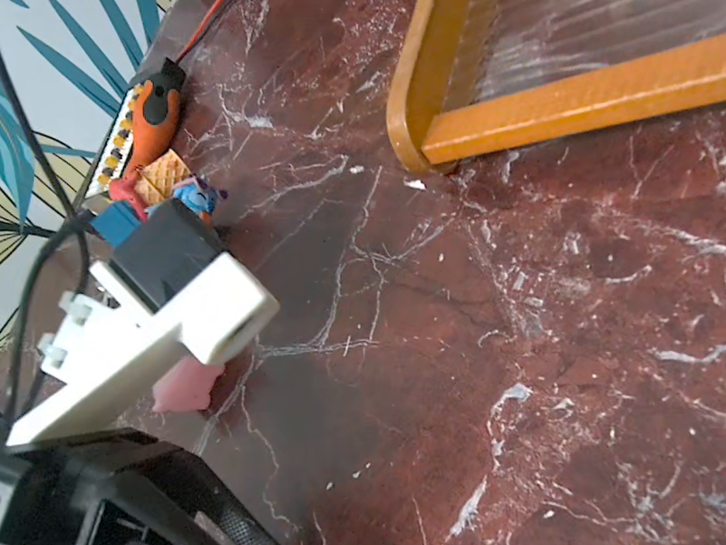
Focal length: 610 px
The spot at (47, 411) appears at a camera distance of 0.196m.
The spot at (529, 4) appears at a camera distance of 0.296m.
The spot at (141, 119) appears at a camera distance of 0.526m.
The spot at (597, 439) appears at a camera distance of 0.184m.
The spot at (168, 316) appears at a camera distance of 0.196m.
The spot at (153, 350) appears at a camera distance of 0.197m.
